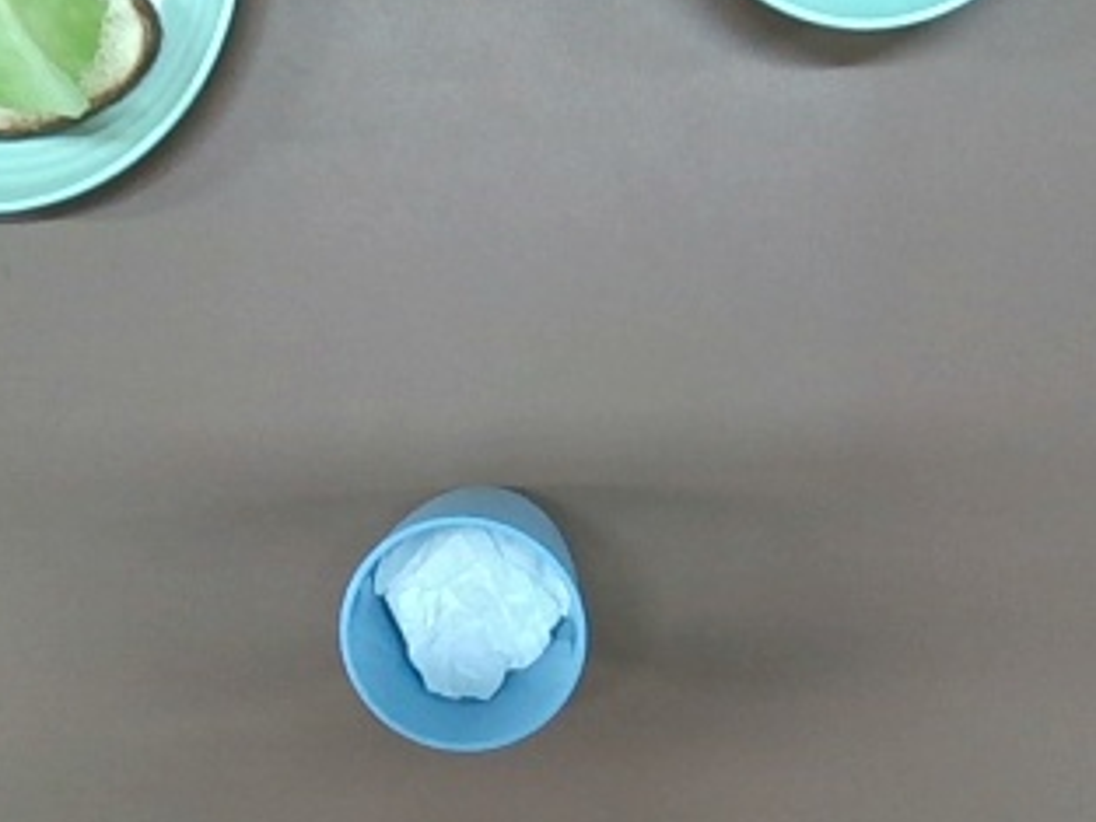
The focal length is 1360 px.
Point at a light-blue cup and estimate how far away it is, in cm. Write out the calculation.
Pixel: (456, 725)
Opposite edges: (423, 507), (503, 746)
Size in the image = √((503 - 423)² + (746 - 507)²) = 252 px
Real size ≈ 8.4 cm
Depth = focal length · real size / size in the image = 1360 · 8.4 / 252 = 45.3 cm
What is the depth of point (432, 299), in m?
0.52
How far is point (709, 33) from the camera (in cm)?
49.6
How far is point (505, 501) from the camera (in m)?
0.50
